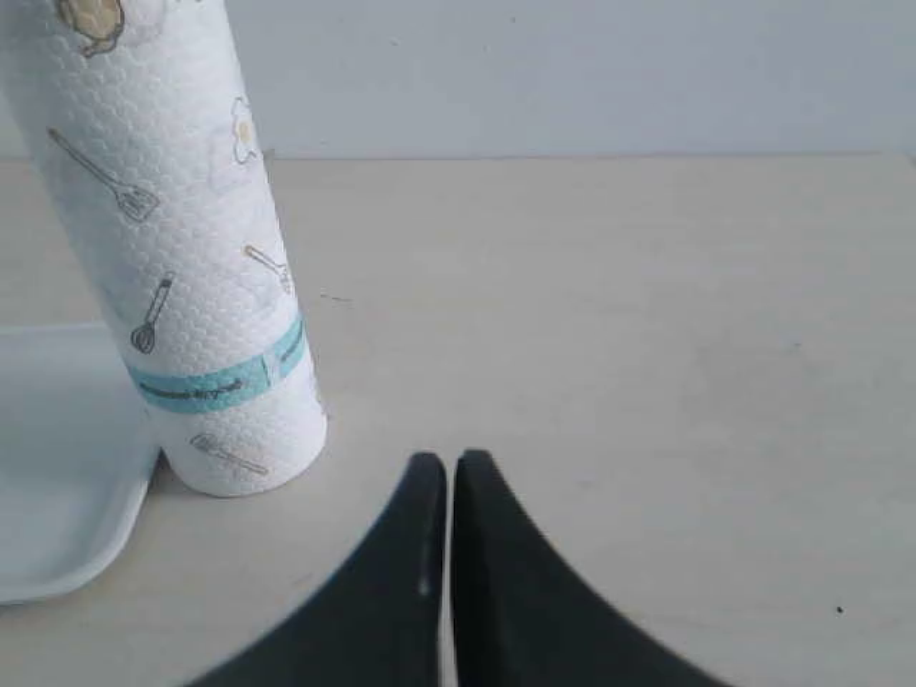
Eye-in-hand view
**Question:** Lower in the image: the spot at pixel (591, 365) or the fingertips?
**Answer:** The fingertips

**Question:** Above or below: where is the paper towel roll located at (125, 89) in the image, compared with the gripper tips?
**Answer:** Above

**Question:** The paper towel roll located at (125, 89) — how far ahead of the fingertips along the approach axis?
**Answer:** 140 mm

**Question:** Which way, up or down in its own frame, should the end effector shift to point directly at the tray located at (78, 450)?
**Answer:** Down

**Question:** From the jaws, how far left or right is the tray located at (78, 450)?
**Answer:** Left by 195 mm

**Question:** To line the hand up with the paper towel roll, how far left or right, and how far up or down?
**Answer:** Left by 105 mm / up by 59 mm

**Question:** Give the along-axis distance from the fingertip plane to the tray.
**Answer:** 225 mm

